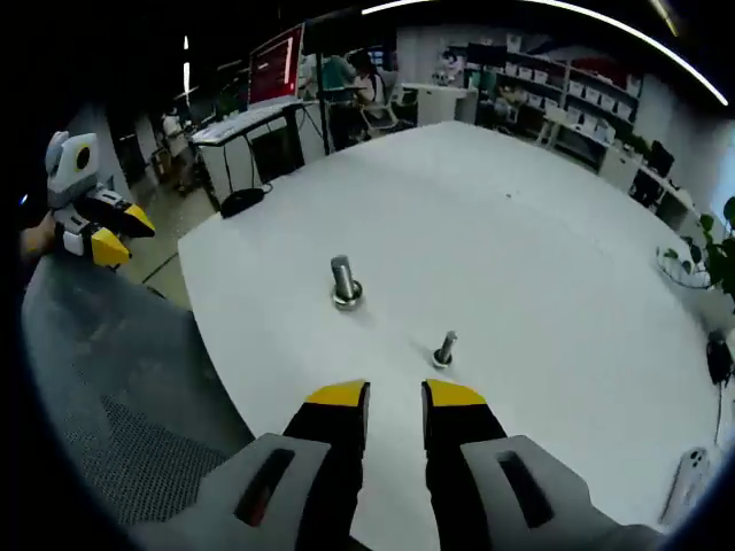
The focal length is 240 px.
Estimate, in the real 3D scene, the distance from the spot at <377, 187> to the bolt seen at <342, 284>.
Answer: 11.7 inches
Please report the distance between the lens and the table seen at <551, 287>.
Answer: 11.5 inches
How far is the bolt seen at <342, 284> from where the picture was taken?
Answer: 10.1 inches
Measure the straight-line distance from the spot at <395, 340> to the table seen at <551, 287>.
Answer: 9.4 inches
How far into the scene is the spot at <242, 181>, counting from the camera?
Answer: 70.7 inches
The spot at <185, 224> and the spot at <377, 187>: which one is nearer to the camera?
Answer: the spot at <377, 187>
